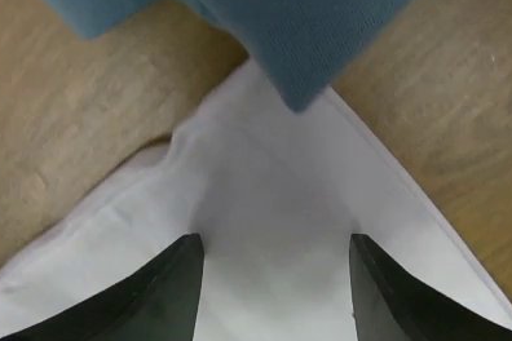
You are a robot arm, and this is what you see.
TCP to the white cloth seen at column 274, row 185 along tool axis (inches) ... 0.5
